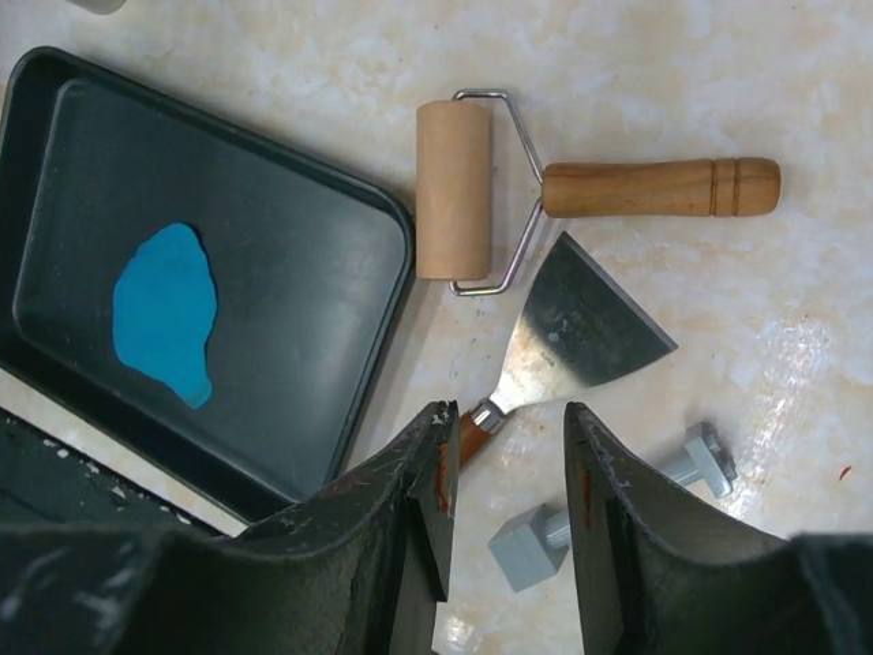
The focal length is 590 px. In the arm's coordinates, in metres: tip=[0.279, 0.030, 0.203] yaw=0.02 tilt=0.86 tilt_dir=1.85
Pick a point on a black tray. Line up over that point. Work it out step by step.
Black tray: pixel (120, 164)
Going straight down, the gripper lands at: (610, 352)
Offset right in the image: about -0.360 m
Offset up in the image: about 0.126 m
Image right, in the arm's axes = (cos(yaw), sin(yaw)) = (cos(0.02), sin(0.02)) = (1.000, 0.020)
Image up, in the arm's axes = (-sin(yaw), cos(yaw)) = (-0.020, 1.000)
Move = offset right * image right + offset up * image up = -0.360 * (1.000, 0.020) + 0.126 * (-0.020, 1.000) = (-0.363, 0.119) m
Target = tip + move = (0.279, 0.030) + (-0.363, 0.119) = (-0.084, 0.149) m
Distance to move = sqrt((-0.363)^2 + 0.119^2) = 0.382 m
Lined up before moving (within 0.02 m)? 0.382 >= 0.02, so no
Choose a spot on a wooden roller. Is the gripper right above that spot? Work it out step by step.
Wooden roller: pixel (699, 187)
Going straight down, the gripper lands at: (610, 352)
Offset right in the image: about 0.046 m
Offset up in the image: about 0.084 m
Image right, in the arm's axes = (cos(yaw), sin(yaw)) = (cos(0.02), sin(0.02)) = (1.000, 0.020)
Image up, in the arm's axes = (-sin(yaw), cos(yaw)) = (-0.020, 1.000)
Move = offset right * image right + offset up * image up = 0.046 * (1.000, 0.020) + 0.084 * (-0.020, 1.000) = (0.044, 0.085) m
Target = tip + move = (0.279, 0.030) + (0.044, 0.085) = (0.323, 0.115) m
Distance to move = sqrt(0.044^2 + 0.085^2) = 0.096 m
Lined up (within 0.02 m)? 0.096 >= 0.02, so no
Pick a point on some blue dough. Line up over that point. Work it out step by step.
Blue dough: pixel (164, 289)
Going straight down, the gripper lands at: (610, 352)
Offset right in the image: about -0.321 m
Offset up in the image: about 0.034 m
Image right, in the arm's axes = (cos(yaw), sin(yaw)) = (cos(0.02), sin(0.02)) = (1.000, 0.020)
Image up, in the arm's axes = (-sin(yaw), cos(yaw)) = (-0.020, 1.000)
Move = offset right * image right + offset up * image up = -0.321 * (1.000, 0.020) + 0.034 * (-0.020, 1.000) = (-0.322, 0.028) m
Target = tip + move = (0.279, 0.030) + (-0.322, 0.028) = (-0.043, 0.058) m
Distance to move = sqrt((-0.322)^2 + 0.028^2) = 0.323 m
Lined up before moving (within 0.02 m)? 0.323 >= 0.02, so no
